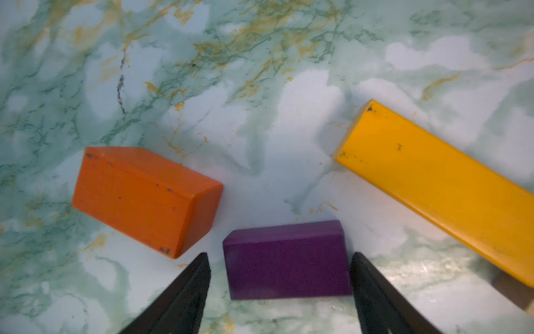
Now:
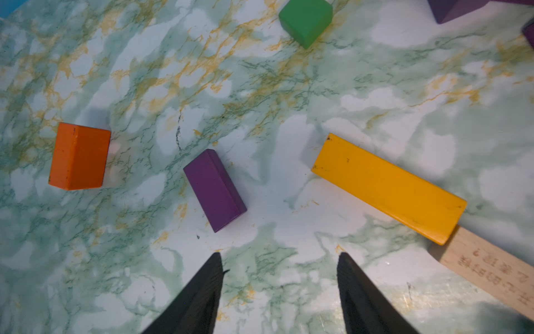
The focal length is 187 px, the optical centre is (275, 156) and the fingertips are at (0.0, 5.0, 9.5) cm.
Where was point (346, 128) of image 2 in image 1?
[391, 97]
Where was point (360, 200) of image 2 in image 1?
[407, 208]
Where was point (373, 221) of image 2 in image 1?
[417, 239]
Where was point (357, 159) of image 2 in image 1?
[416, 146]
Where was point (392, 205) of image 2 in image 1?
[463, 222]
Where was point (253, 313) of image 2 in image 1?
out of view
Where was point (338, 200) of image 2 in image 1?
[368, 206]
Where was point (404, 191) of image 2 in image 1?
[486, 202]
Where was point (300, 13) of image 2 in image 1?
out of view
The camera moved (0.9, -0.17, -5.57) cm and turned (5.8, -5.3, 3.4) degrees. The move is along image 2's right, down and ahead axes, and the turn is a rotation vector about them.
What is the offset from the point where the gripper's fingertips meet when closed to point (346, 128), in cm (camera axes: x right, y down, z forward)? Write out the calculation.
Match in image 1: (391, 97)
Lens distortion: small
With the camera's turn undone = (391, 97) rotated by (-5.8, 5.3, -3.4) degrees = (409, 107)
Shift in x = 409 - 346 = 63 px
Pixels from centre = 409 - 275 = 134 px
Depth = (focal length * move right - pixels from centre * move ahead) / shift = (187 * 0.9 - 134 * (-5.57)) / 63 = (168.3 - (-746.38)) / 63 = 914.68 / 63 = 14.5 cm
Right of the camera ≈ 5.4 cm
Down from the camera ≈ -2.0 cm
Offset = (right, down, depth) - fingertips = (5.4, -2.0, 14.5) - (0.0, 5.0, 9.5) = (5.4, -7.0, 5.0) cm
If I closed now, would that point be between the fingertips? no
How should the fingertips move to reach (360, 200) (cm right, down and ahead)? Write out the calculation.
Match in image 1: (407, 208)
Lens distortion: small
With the camera's turn undone = (407, 208) rotated by (-5.8, 5.3, -3.4) degrees = (444, 224)
Shift in x = 444 - 360 = 84 px
Pixels from centre = 444 - 275 = 169 px
Depth = (focal length * move right - pixels from centre * move ahead) / shift = (187 * 0.9 - 169 * (-5.57)) / 84 = (168.3 - (-941.33)) / 84 = 1109.63 / 84 = 13.2 cm
Right of the camera ≈ 6.0 cm
Down from the camera ≈ 2.9 cm
Offset = (right, down, depth) - fingertips = (6.0, 2.9, 13.2) - (0.0, 5.0, 9.5) = (6.0, -2.1, 3.7) cm
If I closed now, would that point be between the fingertips? no
